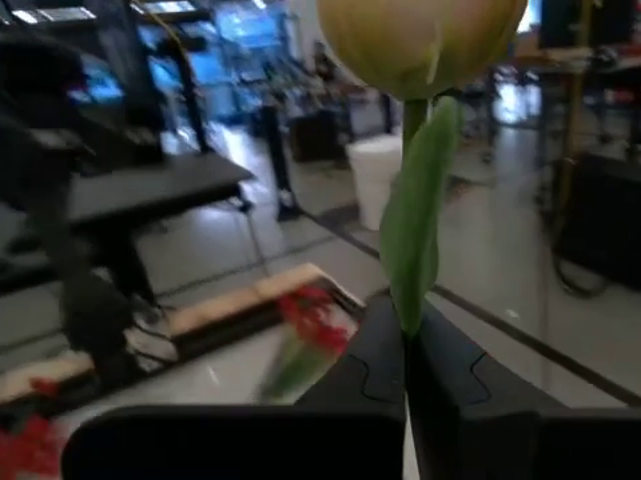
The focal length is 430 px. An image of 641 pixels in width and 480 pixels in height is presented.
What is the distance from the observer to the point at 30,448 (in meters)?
0.556

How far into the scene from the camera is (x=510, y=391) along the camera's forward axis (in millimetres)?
60

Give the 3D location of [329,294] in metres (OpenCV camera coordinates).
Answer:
(0.018, 0.099, 0.798)

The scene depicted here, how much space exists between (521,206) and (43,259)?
300.8 cm

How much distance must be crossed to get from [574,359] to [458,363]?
193.9cm

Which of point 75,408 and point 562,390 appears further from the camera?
point 562,390

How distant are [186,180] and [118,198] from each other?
0.565ft

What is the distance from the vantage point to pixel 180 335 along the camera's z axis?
2.469 feet

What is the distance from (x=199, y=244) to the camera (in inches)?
136.57

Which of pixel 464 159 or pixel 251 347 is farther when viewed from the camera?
pixel 464 159

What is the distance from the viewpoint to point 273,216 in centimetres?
377.2

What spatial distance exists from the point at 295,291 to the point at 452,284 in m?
1.737

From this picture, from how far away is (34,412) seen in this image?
0.614 metres

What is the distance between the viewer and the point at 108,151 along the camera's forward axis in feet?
1.373

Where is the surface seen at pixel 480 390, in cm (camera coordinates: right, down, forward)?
(2.3, 2.2, 6.0)

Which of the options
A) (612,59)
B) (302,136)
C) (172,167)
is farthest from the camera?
(302,136)

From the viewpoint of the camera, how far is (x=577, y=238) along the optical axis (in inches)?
84.57
